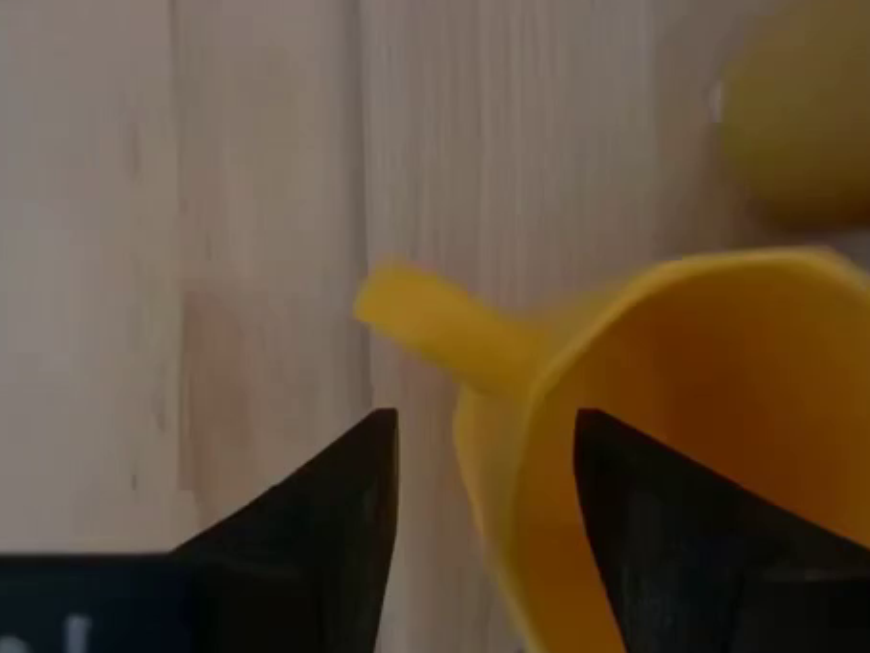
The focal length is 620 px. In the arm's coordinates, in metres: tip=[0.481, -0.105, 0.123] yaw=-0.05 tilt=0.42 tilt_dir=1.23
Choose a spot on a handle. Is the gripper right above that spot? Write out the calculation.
Handle: at (428, 330)
Spot straight below the gripper: (441, 412)
Gap right in the image ≈ -0.013 m
Gap up in the image ≈ 0.019 m
Image right, in the arm's axes = (cos(yaw), sin(yaw)) = (cos(-0.05), sin(-0.05)) = (0.999, -0.050)
Image up, in the arm's axes = (-sin(yaw), cos(yaw)) = (0.050, 0.999)
Move = gap right × image right + gap up × image up = -0.013 × (0.999, -0.050) + 0.019 × (0.050, 0.999) = (-0.012, 0.020) m
New position = tip + move = (0.481, -0.105) + (-0.012, 0.020) = (0.469, -0.085) m
Distance to move = √((-0.012)² + 0.020²) = 0.023 m
Lined up (within 0.02 m)? 0.023 ≥ 0.02, so no
